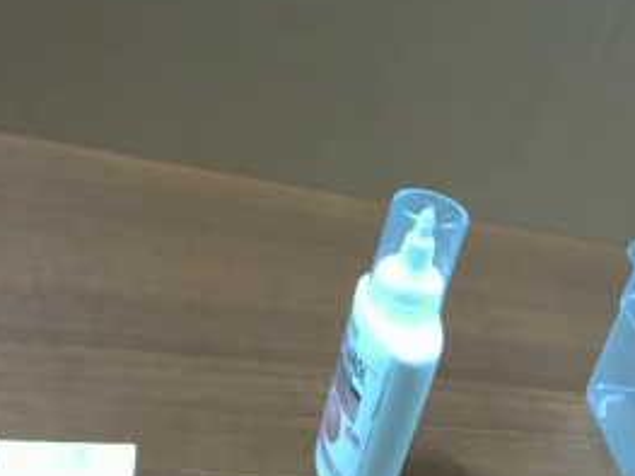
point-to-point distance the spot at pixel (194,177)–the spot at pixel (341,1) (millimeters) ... 165
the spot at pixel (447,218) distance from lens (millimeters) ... 285
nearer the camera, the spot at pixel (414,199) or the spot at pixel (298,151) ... spot at pixel (414,199)
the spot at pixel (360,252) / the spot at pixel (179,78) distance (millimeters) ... 177
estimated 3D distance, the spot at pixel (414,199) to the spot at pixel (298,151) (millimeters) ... 320
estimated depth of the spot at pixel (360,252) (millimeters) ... 547
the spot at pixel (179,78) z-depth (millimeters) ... 576
